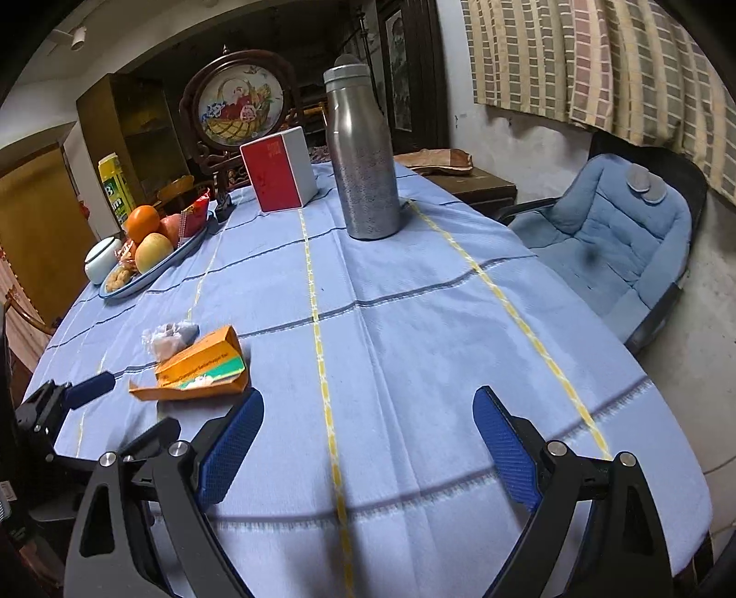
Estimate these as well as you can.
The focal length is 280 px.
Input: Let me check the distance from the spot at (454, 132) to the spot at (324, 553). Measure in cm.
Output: 189.5 centimetres
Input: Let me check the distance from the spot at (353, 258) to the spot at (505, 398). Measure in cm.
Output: 21.7 centimetres
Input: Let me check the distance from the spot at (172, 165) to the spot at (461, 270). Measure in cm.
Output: 344.7 centimetres
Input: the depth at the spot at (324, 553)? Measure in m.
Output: 0.110 metres
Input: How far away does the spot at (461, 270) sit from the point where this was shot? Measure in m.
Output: 0.256 metres
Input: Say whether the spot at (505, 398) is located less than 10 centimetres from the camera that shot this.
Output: nope
